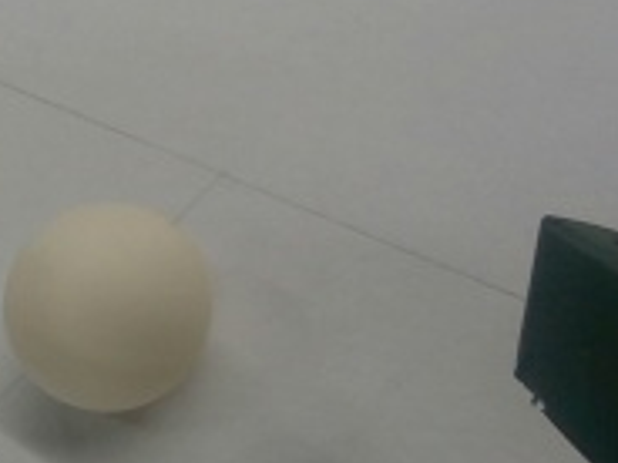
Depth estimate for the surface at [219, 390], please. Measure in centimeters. That's 14.9 centimeters.
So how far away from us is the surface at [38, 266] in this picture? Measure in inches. That's 5.0 inches.
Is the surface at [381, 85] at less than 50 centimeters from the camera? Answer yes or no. Yes
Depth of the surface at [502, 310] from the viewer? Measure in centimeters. 16.5 centimeters, roughly.
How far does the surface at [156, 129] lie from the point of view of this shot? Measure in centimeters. It's roughly 20.7 centimeters from the lens.
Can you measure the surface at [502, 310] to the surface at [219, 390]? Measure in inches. That's roughly 2.5 inches.
